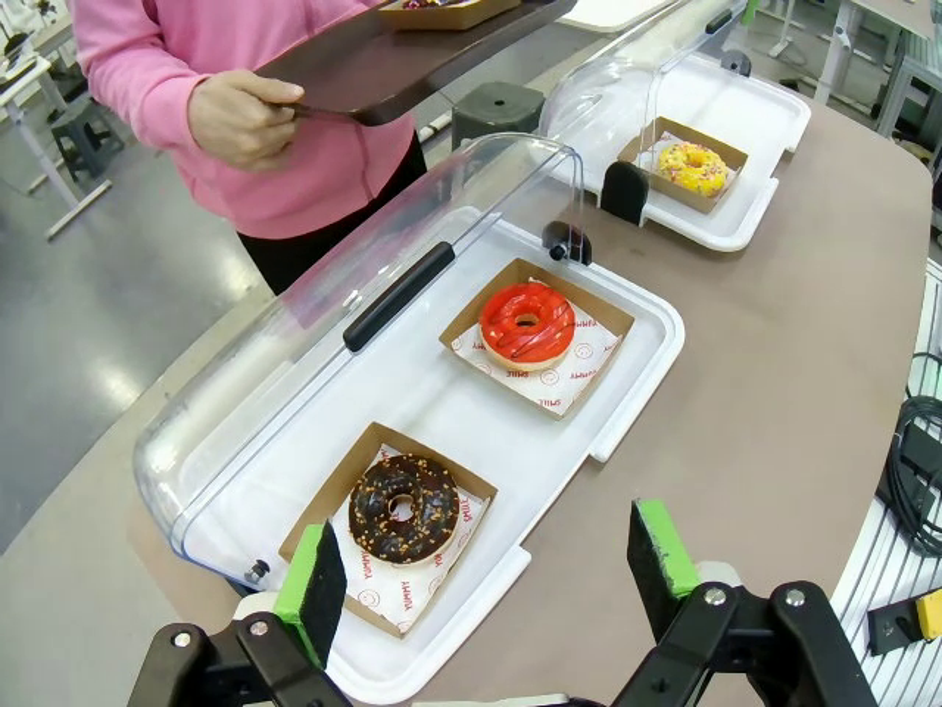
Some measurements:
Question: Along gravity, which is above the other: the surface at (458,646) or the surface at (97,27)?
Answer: surface at (97,27)

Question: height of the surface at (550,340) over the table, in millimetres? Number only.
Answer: 33

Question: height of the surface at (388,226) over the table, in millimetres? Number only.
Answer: 177

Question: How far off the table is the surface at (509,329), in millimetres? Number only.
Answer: 36

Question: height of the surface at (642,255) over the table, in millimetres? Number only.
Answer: 0

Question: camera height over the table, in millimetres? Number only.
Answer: 447

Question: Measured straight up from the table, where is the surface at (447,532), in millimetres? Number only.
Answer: 34

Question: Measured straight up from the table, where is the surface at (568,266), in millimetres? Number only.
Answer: 26

